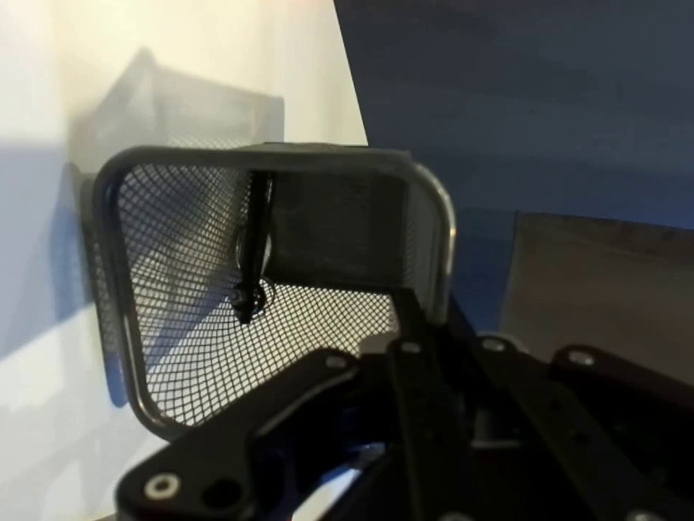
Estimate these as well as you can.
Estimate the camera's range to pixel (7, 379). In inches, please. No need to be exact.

6

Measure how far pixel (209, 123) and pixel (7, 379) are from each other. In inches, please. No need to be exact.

5

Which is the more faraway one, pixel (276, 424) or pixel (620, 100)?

pixel (620, 100)

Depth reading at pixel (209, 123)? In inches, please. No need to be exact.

8

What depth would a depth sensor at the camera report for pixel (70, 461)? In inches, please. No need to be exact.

7

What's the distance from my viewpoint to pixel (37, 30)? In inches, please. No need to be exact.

5

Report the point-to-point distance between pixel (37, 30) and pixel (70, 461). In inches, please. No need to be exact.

5

